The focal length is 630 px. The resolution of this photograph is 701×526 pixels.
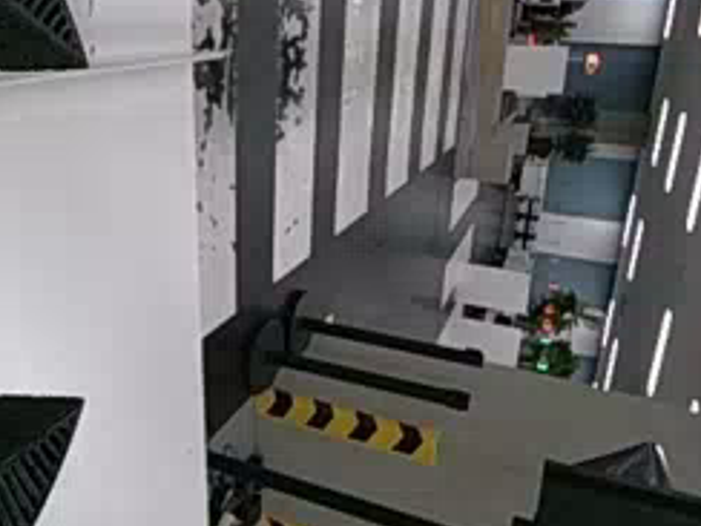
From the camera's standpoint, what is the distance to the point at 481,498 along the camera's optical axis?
2.54 m

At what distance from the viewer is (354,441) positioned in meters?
2.59

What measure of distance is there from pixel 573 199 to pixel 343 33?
1215.8 cm

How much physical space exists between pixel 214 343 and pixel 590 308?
13.30 m

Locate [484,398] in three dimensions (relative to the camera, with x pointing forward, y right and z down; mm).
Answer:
(2916, 601, 612)

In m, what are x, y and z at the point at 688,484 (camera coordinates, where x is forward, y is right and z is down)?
(2.430, 1.247, 0.820)

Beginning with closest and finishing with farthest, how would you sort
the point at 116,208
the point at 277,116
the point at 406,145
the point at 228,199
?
the point at 116,208 → the point at 228,199 → the point at 277,116 → the point at 406,145

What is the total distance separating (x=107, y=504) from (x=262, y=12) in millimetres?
1988

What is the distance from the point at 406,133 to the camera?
448.5 centimetres

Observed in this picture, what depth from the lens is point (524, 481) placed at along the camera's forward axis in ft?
8.10

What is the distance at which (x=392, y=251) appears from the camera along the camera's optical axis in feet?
15.26

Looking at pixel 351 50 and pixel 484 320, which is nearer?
pixel 351 50

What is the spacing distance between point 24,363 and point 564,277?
587.72 inches

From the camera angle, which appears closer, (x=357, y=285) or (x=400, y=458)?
(x=400, y=458)

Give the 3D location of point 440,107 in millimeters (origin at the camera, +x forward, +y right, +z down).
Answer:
(5401, 773, -1349)

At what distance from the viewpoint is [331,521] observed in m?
2.79

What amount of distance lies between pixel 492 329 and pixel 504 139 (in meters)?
2.21

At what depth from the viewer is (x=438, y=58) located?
16.426 feet

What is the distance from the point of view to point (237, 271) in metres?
2.38

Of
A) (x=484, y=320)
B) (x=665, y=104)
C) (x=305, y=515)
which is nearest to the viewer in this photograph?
(x=305, y=515)

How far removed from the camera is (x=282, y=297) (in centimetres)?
285.0

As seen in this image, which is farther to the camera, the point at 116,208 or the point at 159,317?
the point at 159,317

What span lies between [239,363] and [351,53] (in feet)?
5.48
